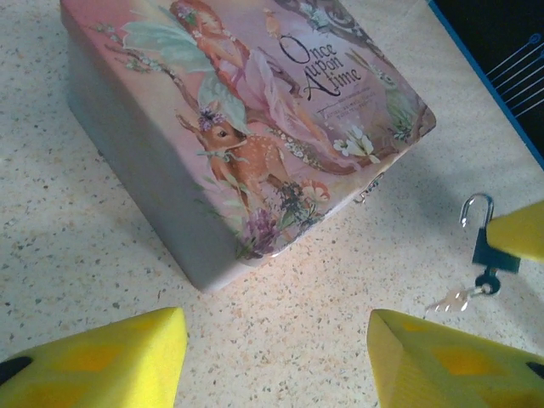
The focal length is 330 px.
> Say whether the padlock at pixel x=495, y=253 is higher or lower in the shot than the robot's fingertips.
Higher
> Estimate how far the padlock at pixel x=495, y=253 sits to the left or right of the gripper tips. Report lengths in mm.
Right: 135 millimeters
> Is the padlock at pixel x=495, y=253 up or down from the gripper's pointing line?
Down
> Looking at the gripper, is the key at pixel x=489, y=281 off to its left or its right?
Right
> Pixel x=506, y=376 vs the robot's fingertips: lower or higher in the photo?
Lower
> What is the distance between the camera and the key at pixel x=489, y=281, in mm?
210 millimeters
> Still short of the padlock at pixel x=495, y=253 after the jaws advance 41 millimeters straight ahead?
Yes
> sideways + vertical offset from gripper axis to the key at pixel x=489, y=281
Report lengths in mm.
Right: 136 millimeters and down: 67 millimeters
